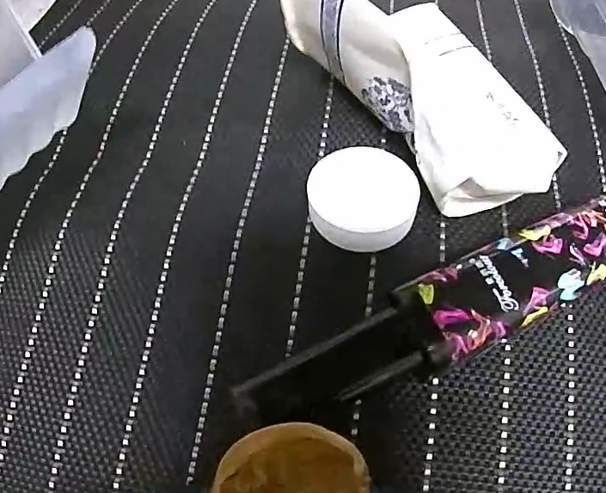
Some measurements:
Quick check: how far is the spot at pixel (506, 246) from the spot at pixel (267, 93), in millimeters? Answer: About 108 millimeters.
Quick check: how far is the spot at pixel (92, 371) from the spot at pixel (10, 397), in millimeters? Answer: About 29 millimeters.
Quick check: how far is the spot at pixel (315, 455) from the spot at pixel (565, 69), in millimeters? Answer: About 191 millimeters.
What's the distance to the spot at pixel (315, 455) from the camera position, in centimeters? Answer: About 12 centimeters.
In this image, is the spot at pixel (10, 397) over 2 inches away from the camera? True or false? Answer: True.
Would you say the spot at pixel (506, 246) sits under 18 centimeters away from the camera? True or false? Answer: True.
